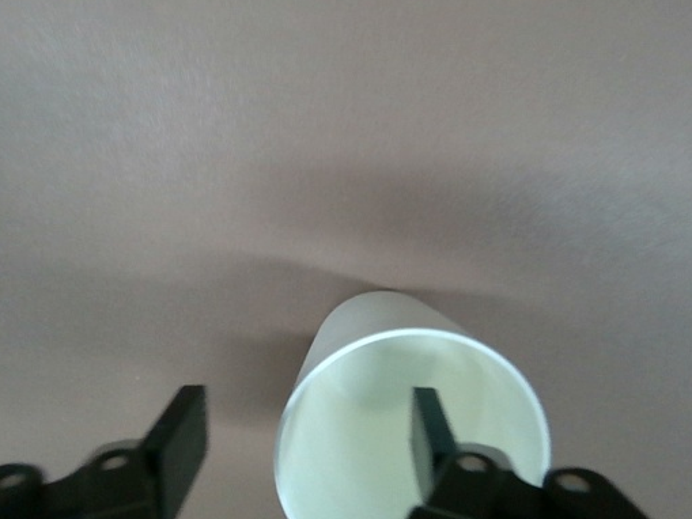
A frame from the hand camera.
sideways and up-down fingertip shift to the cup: right by 0.012 metres, down by 0.029 metres
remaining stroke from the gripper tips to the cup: 0.019 metres
